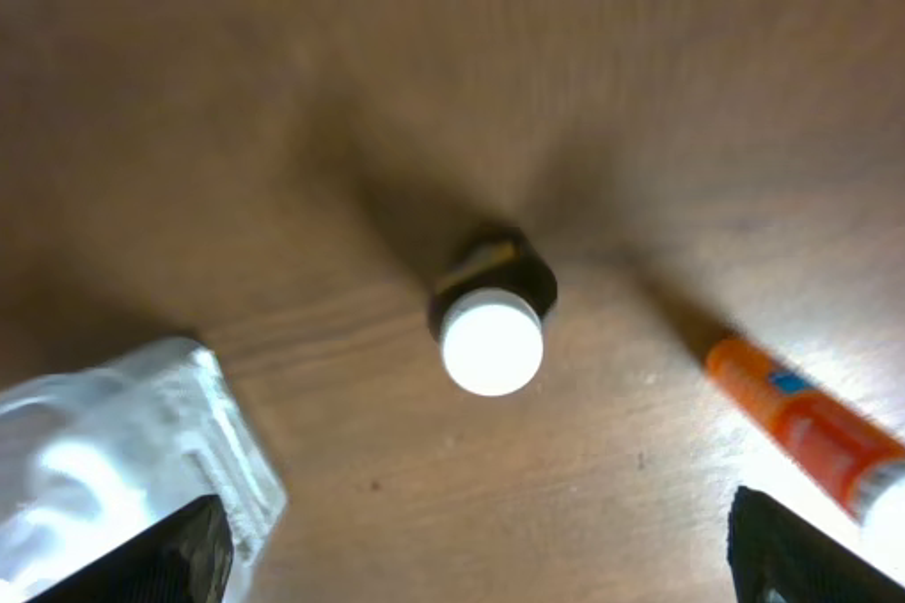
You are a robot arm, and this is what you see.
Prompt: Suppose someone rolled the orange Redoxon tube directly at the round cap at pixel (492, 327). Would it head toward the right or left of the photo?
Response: left

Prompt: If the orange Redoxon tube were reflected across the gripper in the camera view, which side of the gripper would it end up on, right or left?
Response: left

